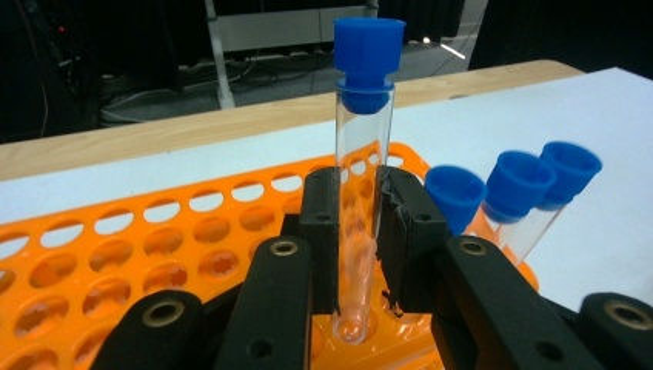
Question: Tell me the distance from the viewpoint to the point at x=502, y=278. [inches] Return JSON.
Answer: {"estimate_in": 2.4}

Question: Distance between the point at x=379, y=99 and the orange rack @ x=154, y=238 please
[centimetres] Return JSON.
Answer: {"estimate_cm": 14.0}

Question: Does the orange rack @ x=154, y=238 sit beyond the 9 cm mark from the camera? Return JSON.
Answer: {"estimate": true}

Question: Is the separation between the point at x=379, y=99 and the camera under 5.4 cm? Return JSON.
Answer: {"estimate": false}

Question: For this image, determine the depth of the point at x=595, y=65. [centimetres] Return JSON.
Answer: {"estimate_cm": 104.2}

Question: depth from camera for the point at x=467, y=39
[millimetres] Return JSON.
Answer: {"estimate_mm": 2496}

